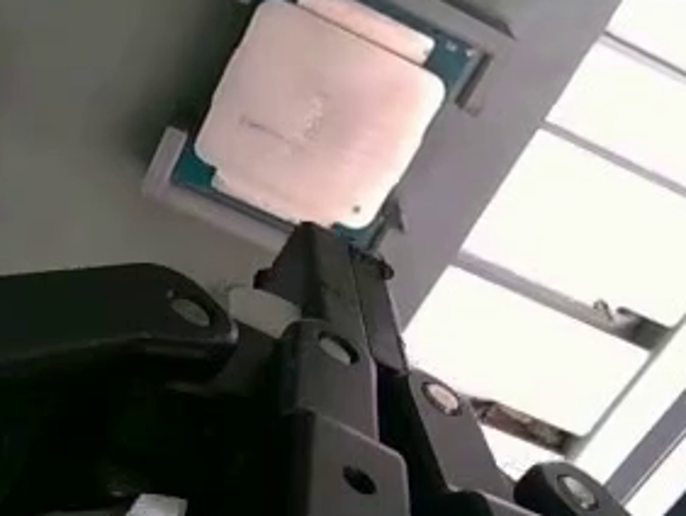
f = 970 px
depth from camera for the point at (212,203) 21.6 cm
From the camera's point of view, which is nearer: the point at (558,110) or the point at (159,405)? the point at (159,405)
Kindly provide the distance between the point at (135,480) and the point at (473,436). 4.3 cm
